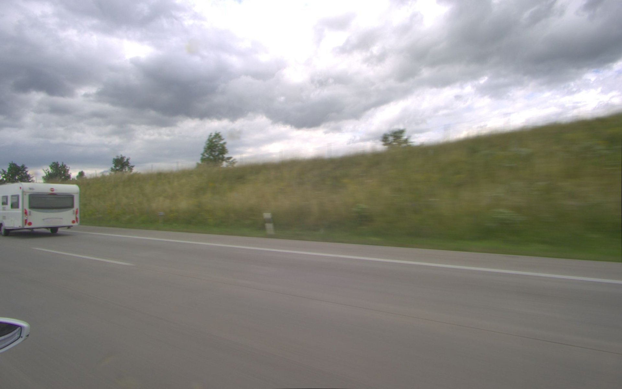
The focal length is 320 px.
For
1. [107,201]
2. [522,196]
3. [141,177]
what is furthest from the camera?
[141,177]

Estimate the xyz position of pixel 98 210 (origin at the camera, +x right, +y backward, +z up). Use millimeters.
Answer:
(-20901, -31251, -928)

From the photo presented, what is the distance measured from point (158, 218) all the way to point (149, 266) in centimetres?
1913

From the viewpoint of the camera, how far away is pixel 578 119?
20.4 meters

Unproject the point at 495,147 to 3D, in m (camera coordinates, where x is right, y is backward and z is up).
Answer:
(11.85, -20.42, 3.29)

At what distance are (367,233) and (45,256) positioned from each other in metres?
10.4

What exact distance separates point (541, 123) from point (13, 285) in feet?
87.1

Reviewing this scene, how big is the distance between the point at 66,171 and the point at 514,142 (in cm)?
8439

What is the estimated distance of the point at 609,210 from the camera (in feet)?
39.1

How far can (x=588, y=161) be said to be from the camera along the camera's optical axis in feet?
52.5

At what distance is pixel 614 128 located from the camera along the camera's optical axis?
18.0m

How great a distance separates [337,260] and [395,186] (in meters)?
10.9

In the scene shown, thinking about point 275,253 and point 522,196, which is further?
point 522,196

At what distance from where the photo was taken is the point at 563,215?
41.5 feet

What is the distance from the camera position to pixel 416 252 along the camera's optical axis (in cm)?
983

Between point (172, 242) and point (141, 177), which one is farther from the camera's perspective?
point (141, 177)

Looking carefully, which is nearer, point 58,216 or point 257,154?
point 58,216

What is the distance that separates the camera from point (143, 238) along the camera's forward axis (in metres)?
13.9

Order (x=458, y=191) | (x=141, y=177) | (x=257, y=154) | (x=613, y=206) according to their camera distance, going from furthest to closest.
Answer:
1. (x=141, y=177)
2. (x=257, y=154)
3. (x=458, y=191)
4. (x=613, y=206)

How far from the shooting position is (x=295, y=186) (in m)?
22.6

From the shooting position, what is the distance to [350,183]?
20.0 meters

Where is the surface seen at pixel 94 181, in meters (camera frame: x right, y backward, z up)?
(-31.49, -46.13, 2.70)

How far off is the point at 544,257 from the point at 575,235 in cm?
361
